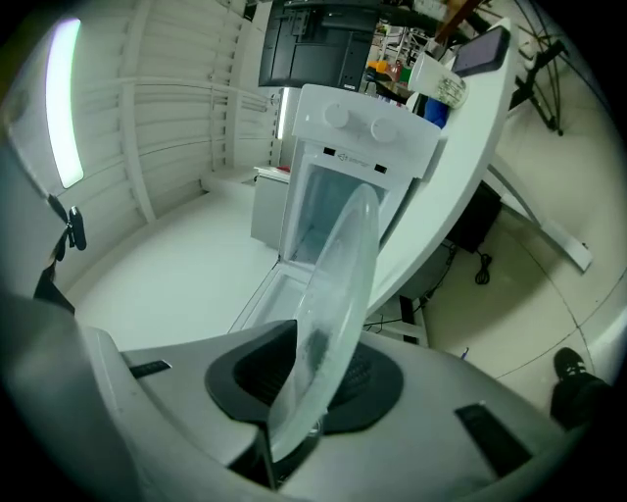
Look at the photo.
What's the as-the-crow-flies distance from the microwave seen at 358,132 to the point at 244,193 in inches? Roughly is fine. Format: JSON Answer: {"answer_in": 74}
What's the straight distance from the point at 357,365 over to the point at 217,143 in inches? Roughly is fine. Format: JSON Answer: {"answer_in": 114}
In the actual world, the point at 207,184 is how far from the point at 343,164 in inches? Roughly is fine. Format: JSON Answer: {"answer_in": 95}
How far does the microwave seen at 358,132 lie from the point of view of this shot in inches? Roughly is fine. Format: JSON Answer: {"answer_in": 8}
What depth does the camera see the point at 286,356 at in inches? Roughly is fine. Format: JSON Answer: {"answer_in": 3}
